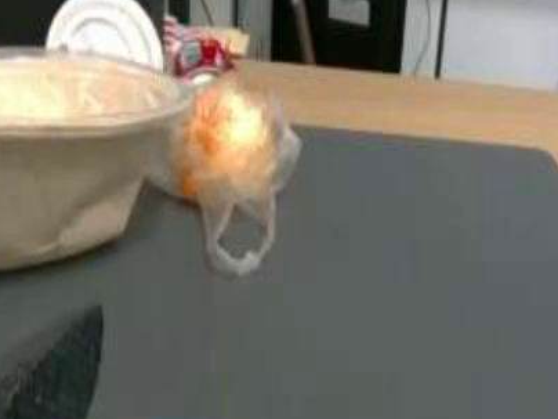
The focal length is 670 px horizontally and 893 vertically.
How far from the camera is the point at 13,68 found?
0.429 metres

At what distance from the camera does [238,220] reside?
0.411 m

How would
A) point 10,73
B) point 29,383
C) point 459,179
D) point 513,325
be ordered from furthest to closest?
1. point 459,179
2. point 10,73
3. point 513,325
4. point 29,383

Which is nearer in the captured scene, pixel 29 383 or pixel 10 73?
pixel 29 383

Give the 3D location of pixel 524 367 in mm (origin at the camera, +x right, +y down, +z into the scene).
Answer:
(114, 55, 300)

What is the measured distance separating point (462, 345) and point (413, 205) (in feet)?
0.508

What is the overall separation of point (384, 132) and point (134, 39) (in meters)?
0.228

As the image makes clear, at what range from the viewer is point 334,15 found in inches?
110.15

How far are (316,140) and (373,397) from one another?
31.6cm

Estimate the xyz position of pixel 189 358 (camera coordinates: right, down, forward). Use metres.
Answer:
(-0.039, 0.050, 0.298)

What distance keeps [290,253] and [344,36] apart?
2.495 meters

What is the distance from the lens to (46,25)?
747 mm

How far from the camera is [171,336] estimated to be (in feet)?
1.027

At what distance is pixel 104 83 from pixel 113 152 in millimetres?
92

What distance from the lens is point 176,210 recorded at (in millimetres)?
433

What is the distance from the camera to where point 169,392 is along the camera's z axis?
27.8cm

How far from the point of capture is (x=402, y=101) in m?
0.720

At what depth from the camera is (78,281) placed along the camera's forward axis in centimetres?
35.3

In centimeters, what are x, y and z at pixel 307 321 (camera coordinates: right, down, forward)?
(1.4, 4.2, 32.8)

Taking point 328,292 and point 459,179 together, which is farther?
point 459,179

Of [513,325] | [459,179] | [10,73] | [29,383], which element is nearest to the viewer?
[29,383]

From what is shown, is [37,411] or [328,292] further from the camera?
[328,292]

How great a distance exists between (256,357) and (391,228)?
0.510ft
